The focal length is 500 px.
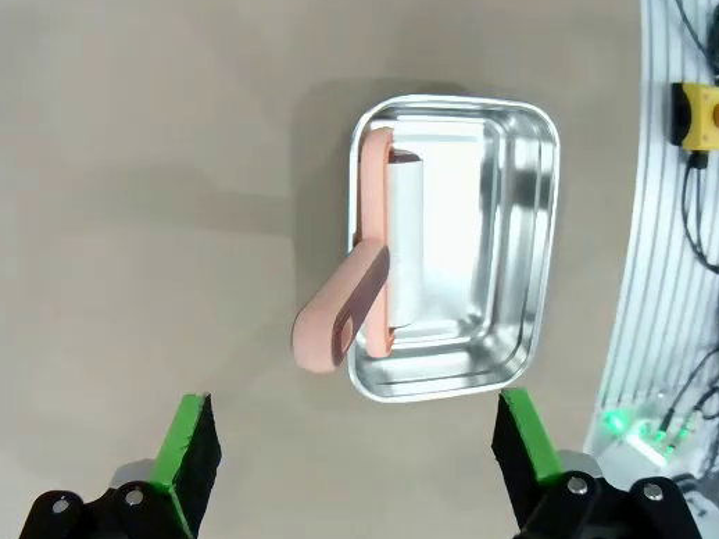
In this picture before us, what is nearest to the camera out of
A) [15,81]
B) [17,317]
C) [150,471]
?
[150,471]

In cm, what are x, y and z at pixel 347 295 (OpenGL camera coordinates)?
(-0.5, -1.0, -19.9)

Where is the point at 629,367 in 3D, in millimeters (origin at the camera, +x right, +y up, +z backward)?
(374, -136, -621)

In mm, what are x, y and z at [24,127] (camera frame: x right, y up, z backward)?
(-218, 93, -268)

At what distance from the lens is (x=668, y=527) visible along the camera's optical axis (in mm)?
78

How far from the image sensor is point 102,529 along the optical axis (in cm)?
8.9

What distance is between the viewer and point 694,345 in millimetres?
644

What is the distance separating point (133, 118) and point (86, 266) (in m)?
0.103

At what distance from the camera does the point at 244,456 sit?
0.371 meters

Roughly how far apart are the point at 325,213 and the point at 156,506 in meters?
0.250

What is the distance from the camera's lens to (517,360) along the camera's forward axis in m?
0.328

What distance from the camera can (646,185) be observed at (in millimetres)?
539

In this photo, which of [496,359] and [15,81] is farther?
[496,359]

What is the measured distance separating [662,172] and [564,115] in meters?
0.304

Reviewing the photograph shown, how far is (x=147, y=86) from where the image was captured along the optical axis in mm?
279

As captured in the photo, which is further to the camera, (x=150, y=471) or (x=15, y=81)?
(x=15, y=81)

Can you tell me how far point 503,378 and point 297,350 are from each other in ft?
0.643

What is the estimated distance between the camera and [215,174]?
11.99 inches

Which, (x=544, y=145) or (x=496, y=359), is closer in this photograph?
(x=544, y=145)

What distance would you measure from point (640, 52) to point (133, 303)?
425 millimetres

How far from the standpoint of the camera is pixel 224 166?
30.4 centimetres

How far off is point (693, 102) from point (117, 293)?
0.613 metres

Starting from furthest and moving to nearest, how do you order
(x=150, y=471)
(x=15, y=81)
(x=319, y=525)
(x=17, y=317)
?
(x=319, y=525) → (x=17, y=317) → (x=15, y=81) → (x=150, y=471)
